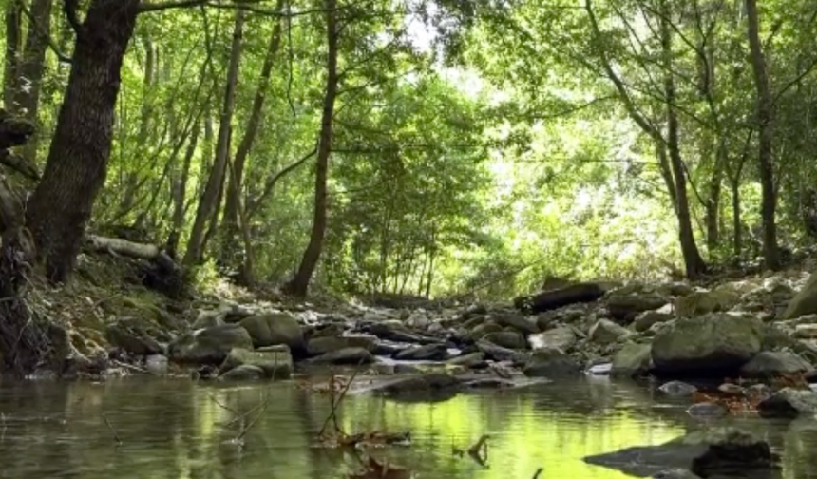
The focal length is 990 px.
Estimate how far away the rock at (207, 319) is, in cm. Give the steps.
Opposite edges: (191, 326), (224, 320)
Real size ≈ 34.8 cm
Apparent size = sqrt((224 - 191)^2 + (326 - 320)^2) = 34 px
Distance = focal length * real size / apparent size = 990 * 34.8 / 34 = 1013.3 cm
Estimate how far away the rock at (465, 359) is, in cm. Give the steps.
Opposite edges: (446, 364), (485, 354)
Real size ≈ 35.4 cm
Apparent size = sqrt((485 - 446)^2 + (364 - 354)^2) = 40 px
Distance = focal length * real size / apparent size = 990 * 35.4 / 40 = 876.1 cm
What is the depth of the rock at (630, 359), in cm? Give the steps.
Opposite edges: (611, 362), (651, 362)
Real size ≈ 31.6 cm
Apparent size = 651 - 611 = 40 px
Distance = focal length * real size / apparent size = 990 * 31.6 / 40 = 782.1 cm
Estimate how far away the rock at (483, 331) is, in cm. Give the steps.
Opposite edges: (470, 336), (499, 324)
Real size ≈ 35.5 cm
Apparent size = sqrt((499 - 470)^2 + (336 - 324)^2) = 31 px
Distance = focal length * real size / apparent size = 990 * 35.5 / 31 = 1133.7 cm
